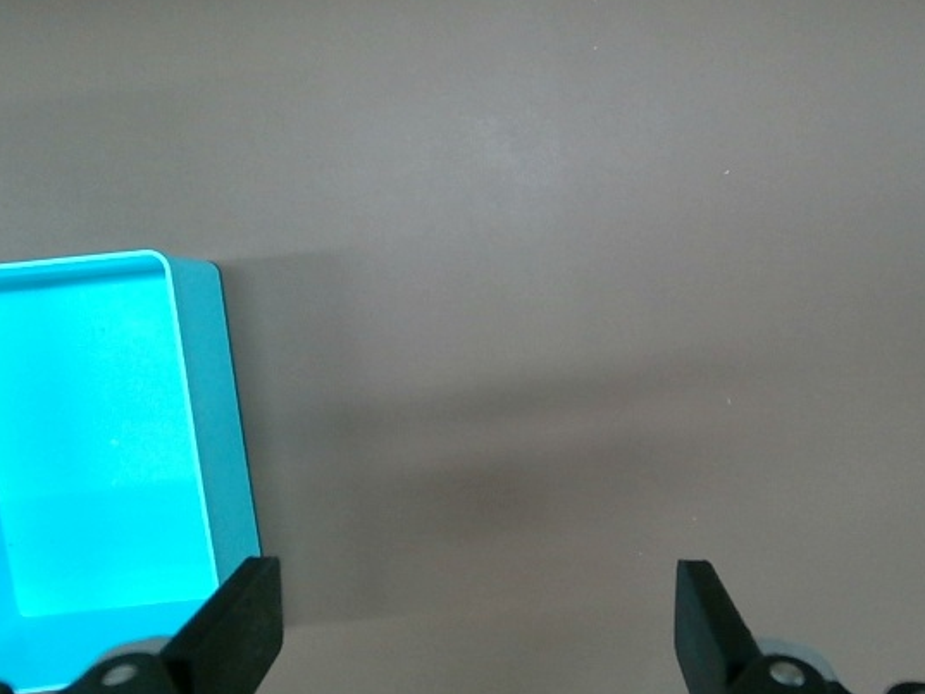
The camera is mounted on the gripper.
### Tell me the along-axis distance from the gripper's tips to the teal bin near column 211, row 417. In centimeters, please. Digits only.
31.4

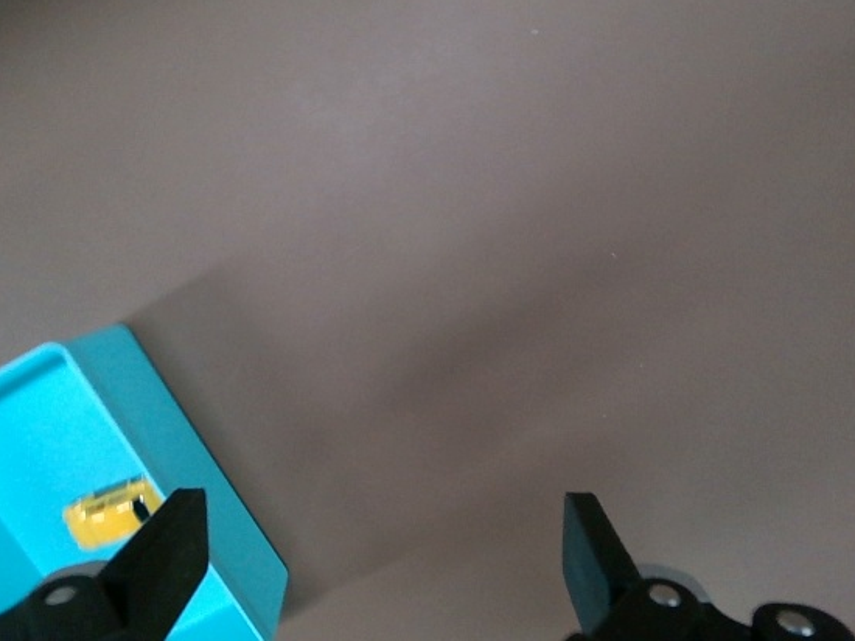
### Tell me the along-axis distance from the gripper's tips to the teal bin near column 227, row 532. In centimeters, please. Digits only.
30.8

